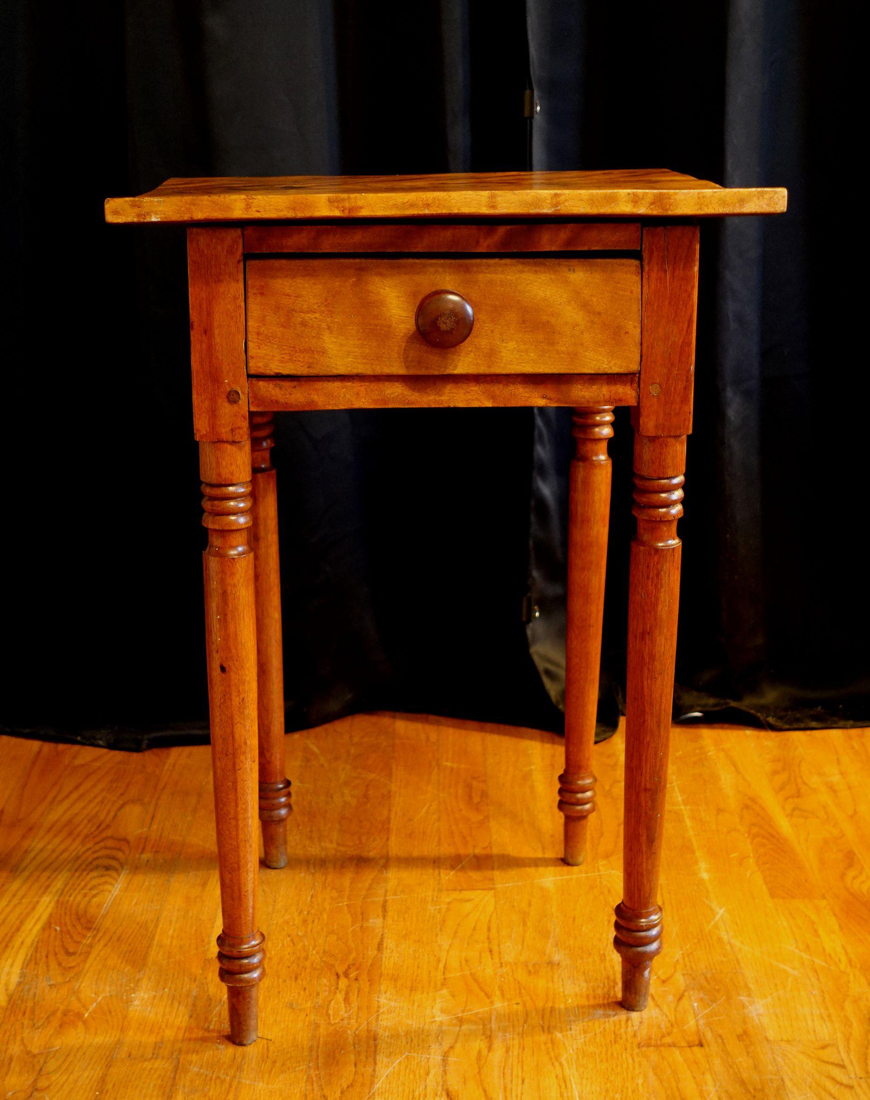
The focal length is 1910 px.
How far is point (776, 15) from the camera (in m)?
2.22
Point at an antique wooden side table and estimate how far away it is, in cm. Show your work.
Location: (442, 347)
Edges: (251, 1041), (462, 176)
Span in the image = √((462 − 251)² + (1041 − 176)²) = 890 px
Physical span ≈ 73.0 cm
Distance from the camera = focal length × physical span / span in the image = 1910 × 73.0 / 890 = 156.7 cm
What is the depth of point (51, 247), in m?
2.24
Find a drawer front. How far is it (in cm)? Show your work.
Location: (392, 299)
Edges: (250, 316), (639, 316)
Span in the image = 639 − 250 = 389 px
Physical span ≈ 31.7 cm
Distance from the camera = focal length × physical span / span in the image = 1910 × 31.7 / 389 = 155.6 cm
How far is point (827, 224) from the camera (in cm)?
228.2
